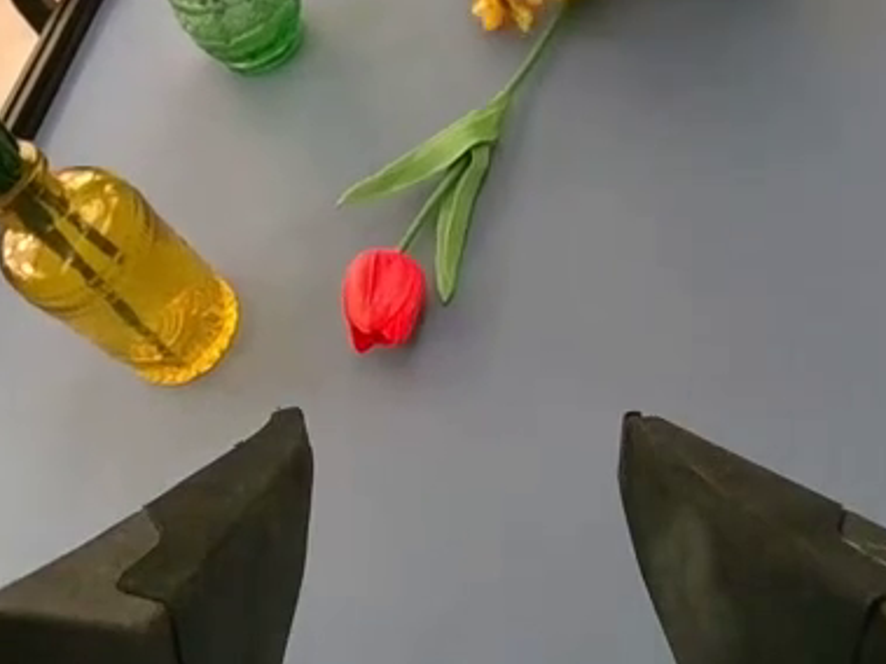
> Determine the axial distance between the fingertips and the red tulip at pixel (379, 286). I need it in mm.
I'd say 205 mm.
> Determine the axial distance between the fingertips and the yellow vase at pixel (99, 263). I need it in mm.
I'd say 192 mm.
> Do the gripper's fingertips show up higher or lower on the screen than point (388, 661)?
In the frame, the gripper's fingertips appear higher than point (388, 661).
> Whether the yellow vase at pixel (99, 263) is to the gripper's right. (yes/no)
no
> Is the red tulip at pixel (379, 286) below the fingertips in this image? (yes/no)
No.
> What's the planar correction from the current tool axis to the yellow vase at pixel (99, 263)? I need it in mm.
You'd move 130 mm to the left and 28 mm down.
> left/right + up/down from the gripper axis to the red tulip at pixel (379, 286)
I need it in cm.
Aligning the claw with the red tulip at pixel (379, 286) in the gripper frame takes 1.9 cm to the left and 4.2 cm down.
